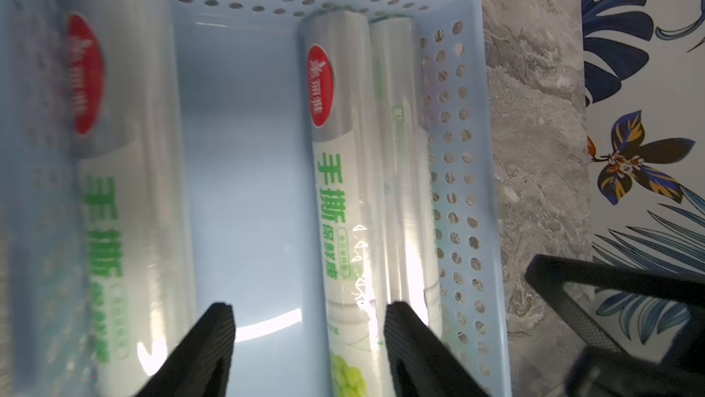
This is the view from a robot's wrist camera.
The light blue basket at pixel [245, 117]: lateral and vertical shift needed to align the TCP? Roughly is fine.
left by 4 cm, then up by 2 cm
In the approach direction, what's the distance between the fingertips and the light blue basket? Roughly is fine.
12 cm
